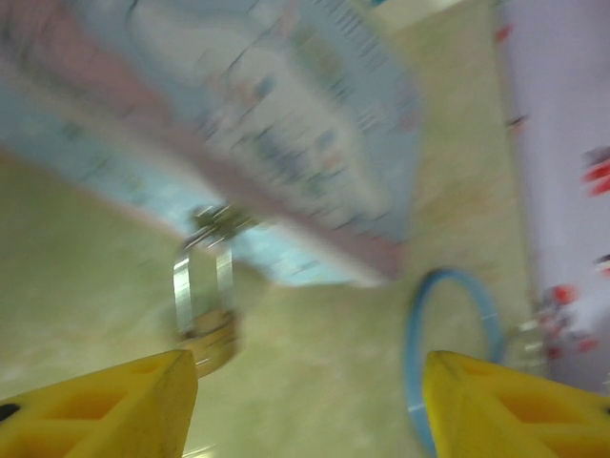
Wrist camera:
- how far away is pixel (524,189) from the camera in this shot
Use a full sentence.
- Relative to the camera, pixel (524,189) sits at a depth of 0.634 m.
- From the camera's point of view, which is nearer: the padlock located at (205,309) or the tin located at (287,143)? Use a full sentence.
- In the comparison between the padlock located at (205,309) and the tin located at (287,143), the closer to the camera is the tin.
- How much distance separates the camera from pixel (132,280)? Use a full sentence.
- Looking through the camera, pixel (132,280) is about 0.169 m away.
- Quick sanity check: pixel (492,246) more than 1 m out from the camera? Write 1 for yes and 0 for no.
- 0
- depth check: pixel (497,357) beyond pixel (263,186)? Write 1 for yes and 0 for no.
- 1
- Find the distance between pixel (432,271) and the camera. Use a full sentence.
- Looking through the camera, pixel (432,271) is about 0.356 m away.
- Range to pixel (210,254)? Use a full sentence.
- From where the picture was taken, pixel (210,254) is about 0.198 m away.
